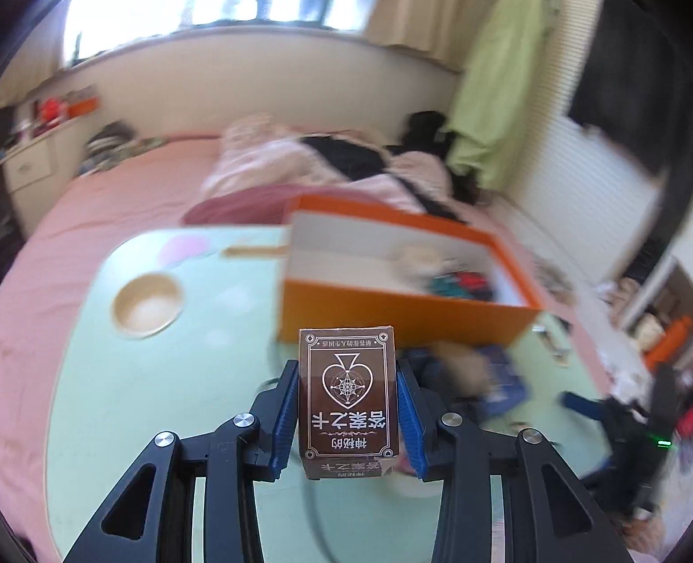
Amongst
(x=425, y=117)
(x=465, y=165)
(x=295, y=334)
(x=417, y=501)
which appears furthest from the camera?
(x=425, y=117)

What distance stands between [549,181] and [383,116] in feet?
2.721

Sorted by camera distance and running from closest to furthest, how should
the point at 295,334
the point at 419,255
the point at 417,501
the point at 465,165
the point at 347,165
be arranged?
the point at 417,501
the point at 295,334
the point at 419,255
the point at 347,165
the point at 465,165

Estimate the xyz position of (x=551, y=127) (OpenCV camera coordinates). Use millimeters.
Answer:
(749, -584, 684)

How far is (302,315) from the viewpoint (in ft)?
0.611

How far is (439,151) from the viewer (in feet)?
3.366

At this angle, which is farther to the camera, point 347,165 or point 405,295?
point 347,165

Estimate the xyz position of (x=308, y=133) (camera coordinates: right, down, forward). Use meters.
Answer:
(-0.167, -0.656, 1.088)

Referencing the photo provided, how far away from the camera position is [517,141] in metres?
0.796

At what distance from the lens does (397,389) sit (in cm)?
9.9

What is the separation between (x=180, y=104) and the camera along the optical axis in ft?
2.877

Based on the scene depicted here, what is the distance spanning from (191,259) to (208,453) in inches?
9.33

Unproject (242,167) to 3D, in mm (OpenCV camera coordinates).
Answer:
(-205, -229, 488)

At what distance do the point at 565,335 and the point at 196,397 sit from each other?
44.6 cm

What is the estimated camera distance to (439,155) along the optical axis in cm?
102.8

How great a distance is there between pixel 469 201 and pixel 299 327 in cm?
108.6

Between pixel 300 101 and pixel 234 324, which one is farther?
pixel 300 101

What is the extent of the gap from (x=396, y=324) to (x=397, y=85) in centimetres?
133.3

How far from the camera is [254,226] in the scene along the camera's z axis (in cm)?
32.9

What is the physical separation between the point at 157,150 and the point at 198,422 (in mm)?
1238

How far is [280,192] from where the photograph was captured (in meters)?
0.395

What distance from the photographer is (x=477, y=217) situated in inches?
38.41

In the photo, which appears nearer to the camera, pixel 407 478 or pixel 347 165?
pixel 407 478
